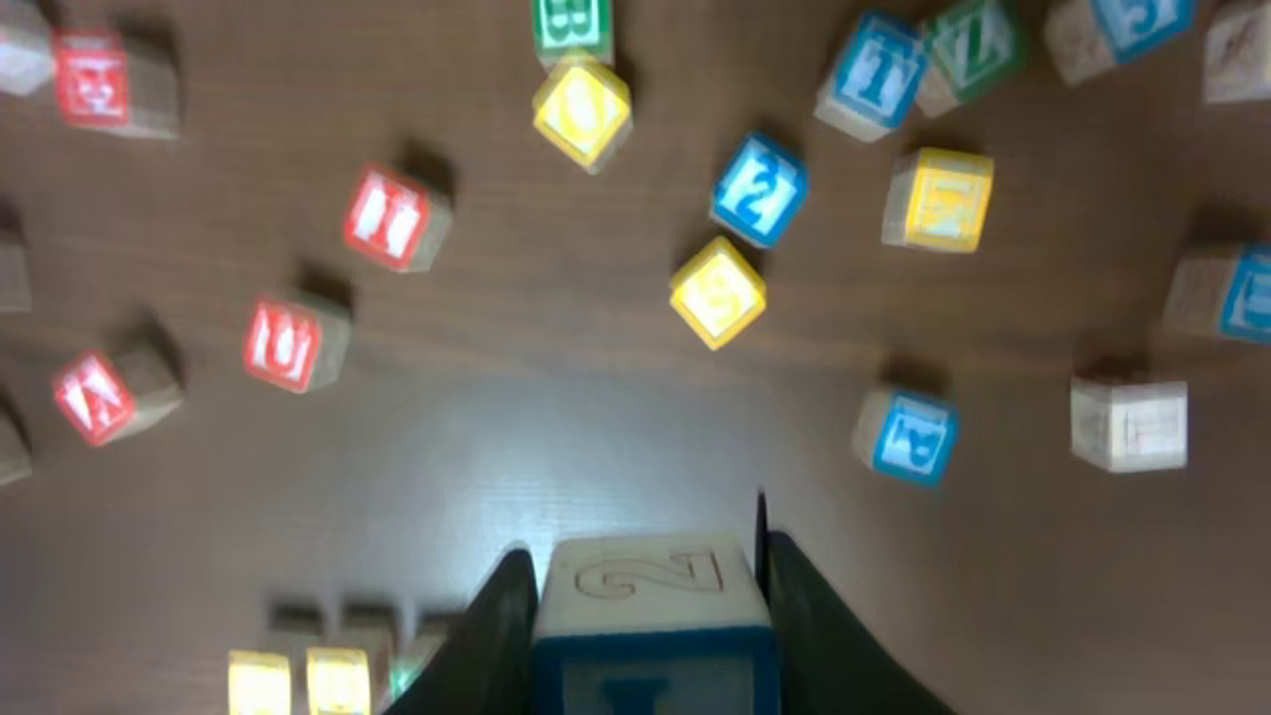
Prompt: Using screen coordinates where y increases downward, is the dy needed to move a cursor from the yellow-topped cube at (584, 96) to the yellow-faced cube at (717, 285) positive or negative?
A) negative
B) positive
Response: B

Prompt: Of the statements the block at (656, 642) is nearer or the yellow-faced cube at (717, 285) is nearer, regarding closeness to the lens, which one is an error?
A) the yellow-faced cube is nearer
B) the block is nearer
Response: A

